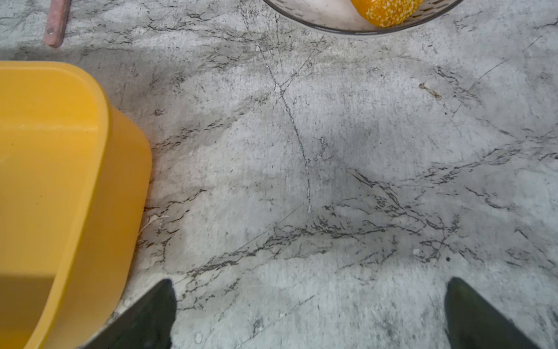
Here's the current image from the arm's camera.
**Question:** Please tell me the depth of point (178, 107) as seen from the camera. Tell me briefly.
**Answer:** 23.8 cm.

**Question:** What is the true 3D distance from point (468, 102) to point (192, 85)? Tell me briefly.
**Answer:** Straight line: 22.3 cm.

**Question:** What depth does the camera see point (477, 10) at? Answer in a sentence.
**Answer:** It's 20.7 cm away.

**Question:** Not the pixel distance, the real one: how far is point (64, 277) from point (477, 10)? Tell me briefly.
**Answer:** Looks like 32.3 cm.

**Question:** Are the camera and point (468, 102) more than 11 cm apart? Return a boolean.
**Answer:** True

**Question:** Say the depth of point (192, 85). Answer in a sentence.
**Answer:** The camera is 24.0 cm from point (192, 85).

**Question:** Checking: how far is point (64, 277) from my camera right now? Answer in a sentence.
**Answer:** Point (64, 277) sits about 14.3 cm away.

